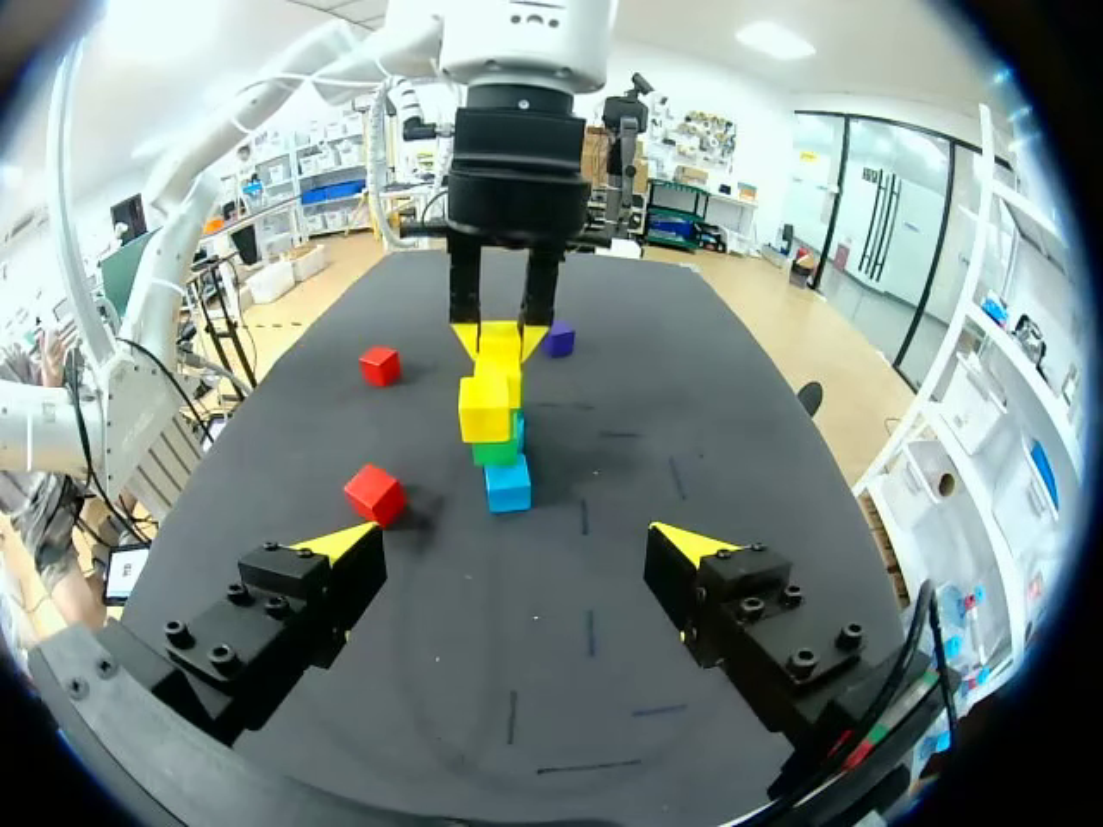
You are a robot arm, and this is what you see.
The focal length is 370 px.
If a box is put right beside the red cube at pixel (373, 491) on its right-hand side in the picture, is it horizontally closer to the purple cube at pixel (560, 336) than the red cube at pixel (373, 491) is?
Yes
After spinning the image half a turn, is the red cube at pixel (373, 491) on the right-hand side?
Yes
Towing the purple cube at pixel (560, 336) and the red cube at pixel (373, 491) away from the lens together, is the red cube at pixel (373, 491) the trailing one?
Yes
